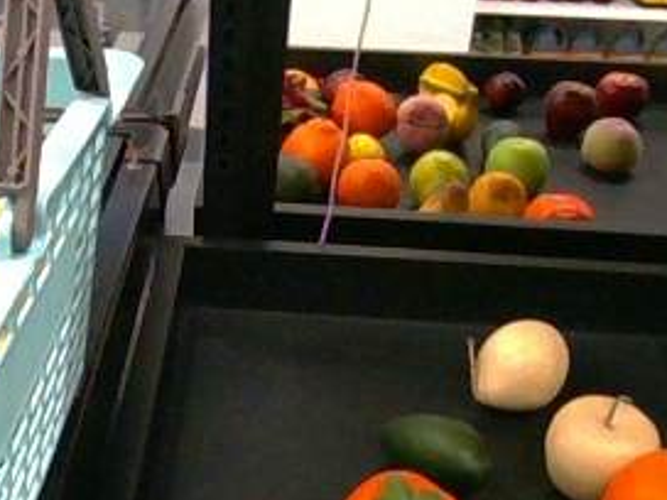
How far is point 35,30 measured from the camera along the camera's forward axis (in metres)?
0.30

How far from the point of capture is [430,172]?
4.236 feet

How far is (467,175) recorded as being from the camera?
51.95 inches

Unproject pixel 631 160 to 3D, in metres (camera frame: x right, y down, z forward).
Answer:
(0.421, -0.123, 1.493)

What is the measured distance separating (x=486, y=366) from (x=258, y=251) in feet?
0.83

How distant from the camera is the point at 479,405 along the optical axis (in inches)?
34.51

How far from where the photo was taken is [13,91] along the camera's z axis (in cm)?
29.3

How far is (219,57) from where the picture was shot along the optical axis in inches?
37.24

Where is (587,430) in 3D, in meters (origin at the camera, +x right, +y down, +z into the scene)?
(0.190, 0.137, 0.758)

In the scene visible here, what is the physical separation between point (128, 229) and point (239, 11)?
0.793ft

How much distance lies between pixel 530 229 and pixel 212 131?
0.36 m

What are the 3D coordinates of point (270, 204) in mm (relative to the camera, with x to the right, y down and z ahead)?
(-66, -45, 1022)

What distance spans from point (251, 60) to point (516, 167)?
525 millimetres

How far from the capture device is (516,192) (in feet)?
4.10

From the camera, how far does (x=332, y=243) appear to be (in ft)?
3.51

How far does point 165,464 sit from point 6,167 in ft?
1.64

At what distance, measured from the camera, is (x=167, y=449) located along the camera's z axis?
0.77 meters
